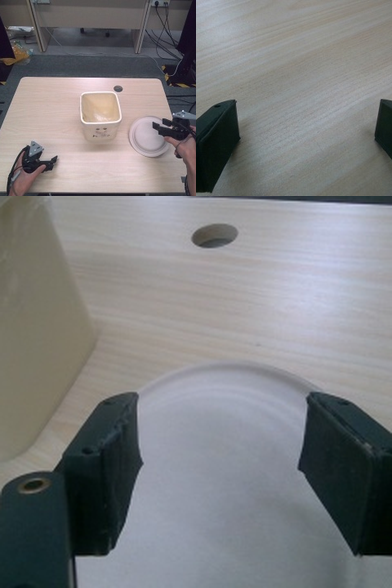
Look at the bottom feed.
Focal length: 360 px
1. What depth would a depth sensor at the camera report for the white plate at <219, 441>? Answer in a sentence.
The range from the camera to the white plate at <219, 441> is 221mm.
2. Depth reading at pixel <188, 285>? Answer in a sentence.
From the lens, pixel <188, 285> is about 334mm away.
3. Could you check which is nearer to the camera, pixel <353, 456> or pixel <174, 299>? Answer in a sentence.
Of pixel <353, 456> and pixel <174, 299>, the camera is closer to pixel <353, 456>.
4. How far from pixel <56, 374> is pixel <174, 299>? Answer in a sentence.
In the real scene, pixel <174, 299> and pixel <56, 374> are separated by 128mm, point to point.
